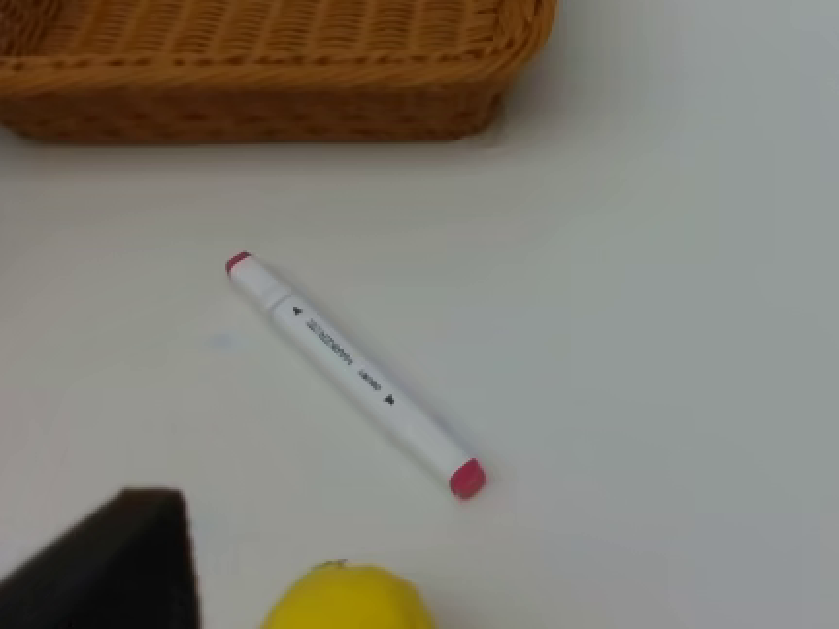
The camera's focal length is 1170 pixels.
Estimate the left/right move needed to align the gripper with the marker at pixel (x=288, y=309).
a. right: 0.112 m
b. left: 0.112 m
b
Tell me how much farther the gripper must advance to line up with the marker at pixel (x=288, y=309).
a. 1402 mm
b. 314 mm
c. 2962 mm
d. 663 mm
b
